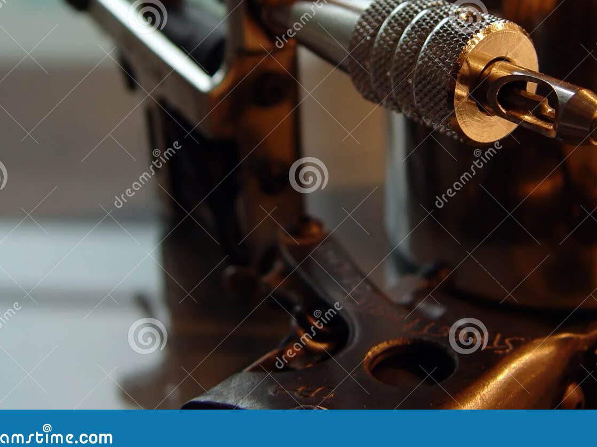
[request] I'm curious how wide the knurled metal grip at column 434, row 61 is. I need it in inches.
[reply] 0.8
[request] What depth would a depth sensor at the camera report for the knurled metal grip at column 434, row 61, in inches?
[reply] 9.7
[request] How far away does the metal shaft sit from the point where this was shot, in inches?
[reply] 9.6
